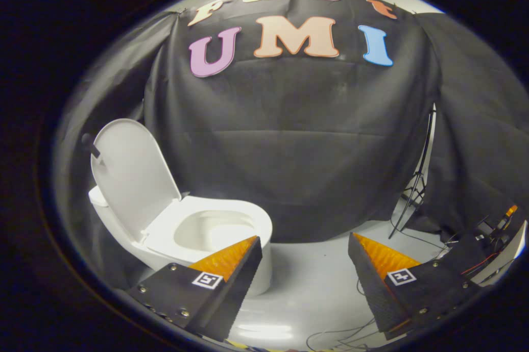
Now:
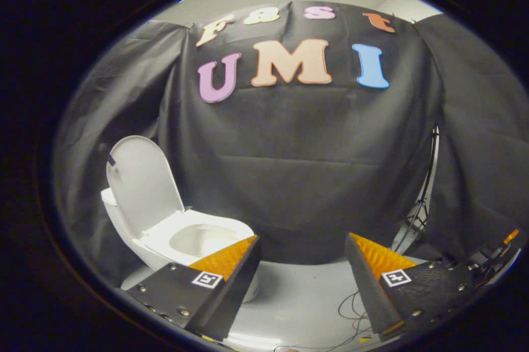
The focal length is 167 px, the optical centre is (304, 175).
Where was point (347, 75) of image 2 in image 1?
[354, 52]
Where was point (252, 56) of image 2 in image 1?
[254, 30]
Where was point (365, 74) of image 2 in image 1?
[371, 52]
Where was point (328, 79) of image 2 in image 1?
[335, 53]
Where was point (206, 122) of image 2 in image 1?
[199, 97]
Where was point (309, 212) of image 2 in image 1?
[316, 186]
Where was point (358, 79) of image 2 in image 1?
[364, 55]
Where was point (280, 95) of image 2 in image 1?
[285, 66]
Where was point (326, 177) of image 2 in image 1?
[334, 149]
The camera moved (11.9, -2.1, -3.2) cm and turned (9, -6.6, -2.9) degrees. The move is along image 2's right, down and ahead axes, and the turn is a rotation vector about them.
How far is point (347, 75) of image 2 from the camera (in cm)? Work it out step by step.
Same point in image 1: (354, 52)
Lens distortion: too large to triangulate
Depth by eye ≈ 59.2 cm
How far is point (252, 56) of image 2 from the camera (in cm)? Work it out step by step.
Same point in image 1: (254, 30)
Lens distortion: too large to triangulate
Depth by eye ≈ 58.5 cm
